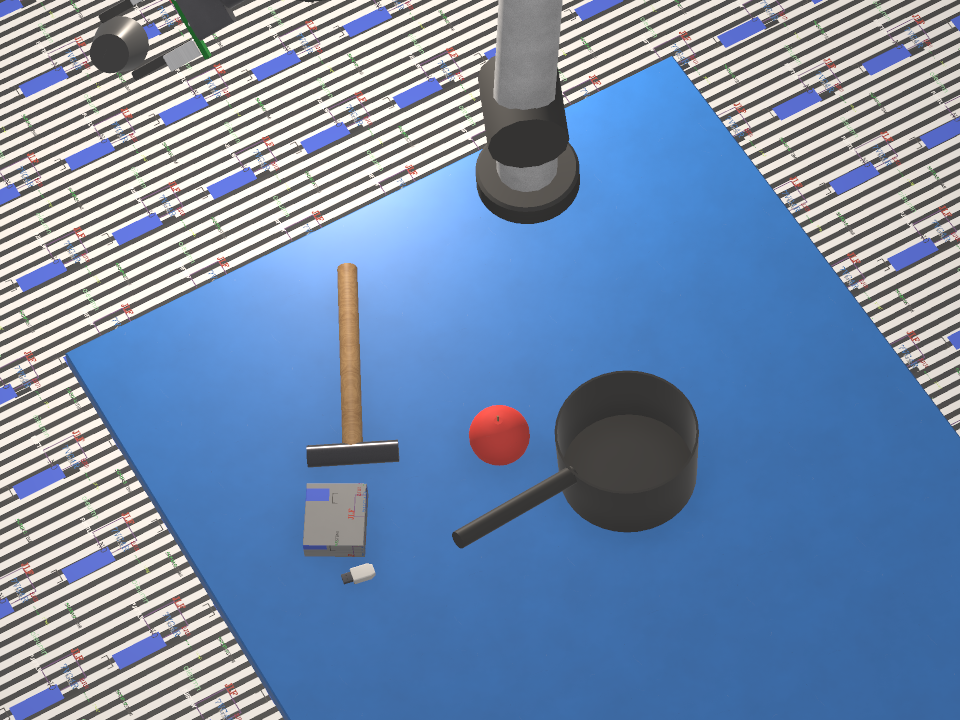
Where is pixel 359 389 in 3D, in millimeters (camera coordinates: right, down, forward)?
(-146, 36, 4740)

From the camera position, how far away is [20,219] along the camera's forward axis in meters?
5.74

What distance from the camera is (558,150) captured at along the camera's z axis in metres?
4.77

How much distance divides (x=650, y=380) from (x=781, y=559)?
263 millimetres

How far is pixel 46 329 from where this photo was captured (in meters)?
5.64

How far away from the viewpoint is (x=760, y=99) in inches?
228.08

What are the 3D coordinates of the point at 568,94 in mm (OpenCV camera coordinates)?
(132, -395, 5816)

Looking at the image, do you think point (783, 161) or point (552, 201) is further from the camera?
point (783, 161)

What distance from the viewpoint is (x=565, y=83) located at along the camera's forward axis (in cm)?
582.7

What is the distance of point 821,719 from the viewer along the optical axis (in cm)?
449.1

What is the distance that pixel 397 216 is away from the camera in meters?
4.90

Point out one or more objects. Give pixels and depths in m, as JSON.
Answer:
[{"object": "box", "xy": [335, 520], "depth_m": 4.633}, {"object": "pot", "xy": [614, 457], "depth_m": 4.688}]

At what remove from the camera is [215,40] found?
5.90m

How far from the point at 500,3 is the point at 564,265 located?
404mm

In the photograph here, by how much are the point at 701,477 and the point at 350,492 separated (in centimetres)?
42.0

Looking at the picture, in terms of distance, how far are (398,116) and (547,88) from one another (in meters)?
1.13

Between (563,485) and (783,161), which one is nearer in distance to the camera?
(563,485)

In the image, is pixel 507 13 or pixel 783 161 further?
pixel 783 161
